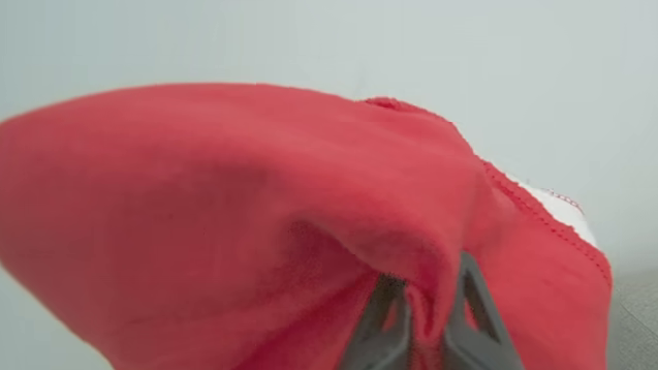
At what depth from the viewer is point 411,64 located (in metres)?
0.53

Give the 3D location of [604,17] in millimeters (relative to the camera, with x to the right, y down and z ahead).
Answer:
(314, -195, 549)

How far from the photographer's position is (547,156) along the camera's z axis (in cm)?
60.2

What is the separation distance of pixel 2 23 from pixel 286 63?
0.728 ft

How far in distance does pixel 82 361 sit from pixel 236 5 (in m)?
0.41

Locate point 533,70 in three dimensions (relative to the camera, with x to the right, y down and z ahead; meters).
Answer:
(0.232, -0.131, 0.555)

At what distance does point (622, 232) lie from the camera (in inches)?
26.75

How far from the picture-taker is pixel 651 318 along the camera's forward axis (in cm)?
47.1

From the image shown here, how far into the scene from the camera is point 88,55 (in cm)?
47.0

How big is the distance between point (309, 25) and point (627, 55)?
38.2 cm

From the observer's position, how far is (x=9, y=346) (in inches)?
21.62

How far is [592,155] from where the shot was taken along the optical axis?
2.017ft

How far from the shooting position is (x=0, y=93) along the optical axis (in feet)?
1.53

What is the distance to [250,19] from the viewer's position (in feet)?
1.59

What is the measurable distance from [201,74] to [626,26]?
1.548ft

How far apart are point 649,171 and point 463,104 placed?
1.055 ft

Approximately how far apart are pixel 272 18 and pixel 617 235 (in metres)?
0.56

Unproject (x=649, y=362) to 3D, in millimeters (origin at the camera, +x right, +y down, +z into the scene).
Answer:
(325, 179, 442)
